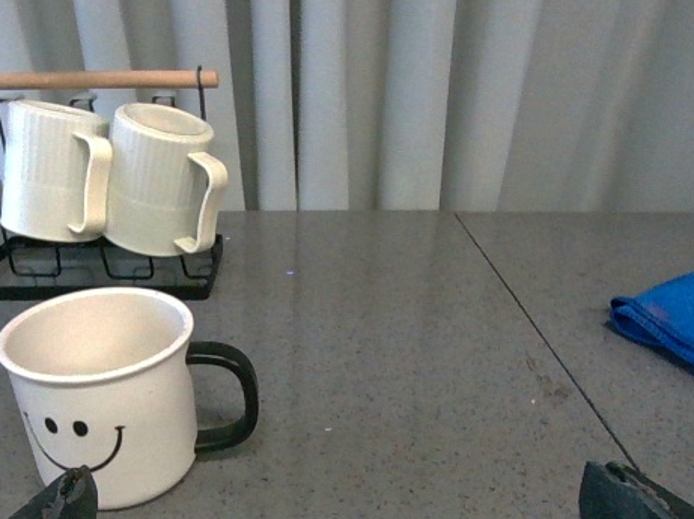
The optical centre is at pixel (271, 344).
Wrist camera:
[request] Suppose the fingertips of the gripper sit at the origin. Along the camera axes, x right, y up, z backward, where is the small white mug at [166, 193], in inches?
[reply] -3.5, 5.4, -14.1
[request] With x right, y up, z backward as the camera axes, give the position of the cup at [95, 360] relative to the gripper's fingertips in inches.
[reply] -4.4, 0.5, -9.9
